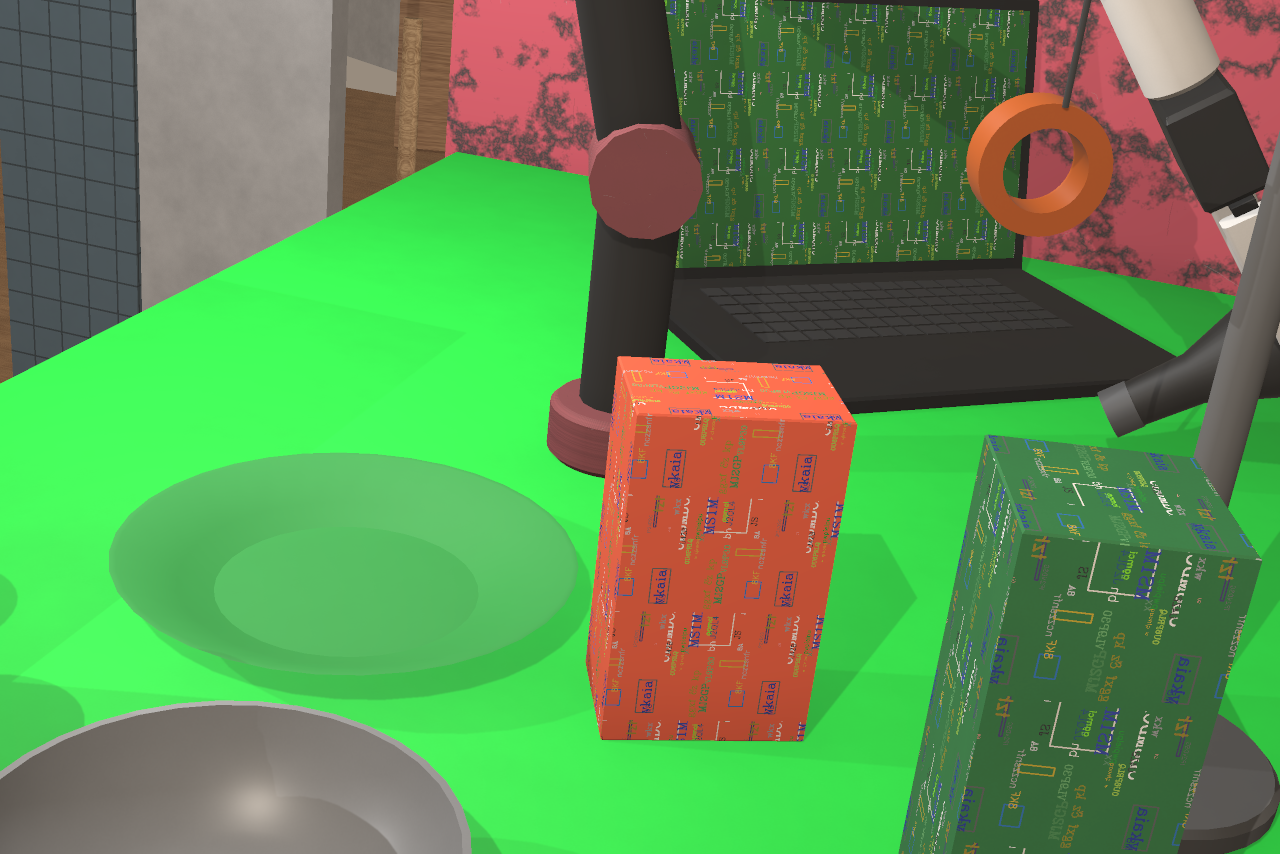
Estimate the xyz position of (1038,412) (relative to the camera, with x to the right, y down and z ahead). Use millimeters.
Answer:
(269, -10, 1096)

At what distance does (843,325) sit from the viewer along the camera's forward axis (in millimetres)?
1180

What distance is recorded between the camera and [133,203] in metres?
2.44

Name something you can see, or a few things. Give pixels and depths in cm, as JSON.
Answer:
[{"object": "plate", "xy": [343, 563], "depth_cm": 80.1}]

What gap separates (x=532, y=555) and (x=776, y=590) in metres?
0.17

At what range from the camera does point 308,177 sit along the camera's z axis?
74.34 inches

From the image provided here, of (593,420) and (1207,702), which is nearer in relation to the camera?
(1207,702)

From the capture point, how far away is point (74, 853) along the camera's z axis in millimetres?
567

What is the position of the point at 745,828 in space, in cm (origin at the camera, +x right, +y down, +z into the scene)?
(4.2, 16.0, 64.8)

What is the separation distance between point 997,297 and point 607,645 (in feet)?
2.27

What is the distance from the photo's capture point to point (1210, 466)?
0.64 metres

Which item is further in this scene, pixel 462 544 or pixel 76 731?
pixel 462 544

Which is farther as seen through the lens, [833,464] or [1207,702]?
[833,464]

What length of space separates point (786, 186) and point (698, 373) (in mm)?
611

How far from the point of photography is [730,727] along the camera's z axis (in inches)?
27.51

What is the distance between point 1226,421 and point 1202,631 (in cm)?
15.8

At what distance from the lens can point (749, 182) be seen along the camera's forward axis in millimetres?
1247

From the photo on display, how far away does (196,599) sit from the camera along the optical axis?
2.458 ft
